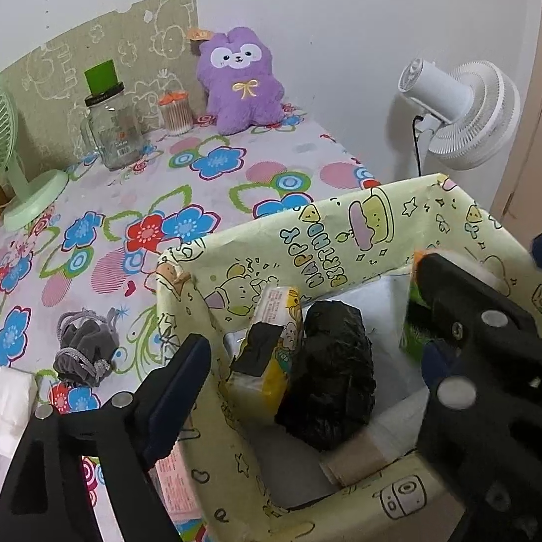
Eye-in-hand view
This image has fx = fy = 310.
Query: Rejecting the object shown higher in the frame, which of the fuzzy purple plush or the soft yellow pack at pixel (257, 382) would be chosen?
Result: the soft yellow pack
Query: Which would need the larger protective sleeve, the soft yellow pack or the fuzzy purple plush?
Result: the fuzzy purple plush
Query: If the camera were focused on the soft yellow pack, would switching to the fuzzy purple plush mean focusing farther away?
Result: yes
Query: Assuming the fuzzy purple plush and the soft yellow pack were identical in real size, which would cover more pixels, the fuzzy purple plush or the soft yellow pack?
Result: the soft yellow pack
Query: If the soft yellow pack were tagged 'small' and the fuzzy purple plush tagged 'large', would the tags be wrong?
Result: no
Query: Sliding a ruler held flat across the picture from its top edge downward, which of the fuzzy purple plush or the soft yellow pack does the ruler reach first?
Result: the fuzzy purple plush
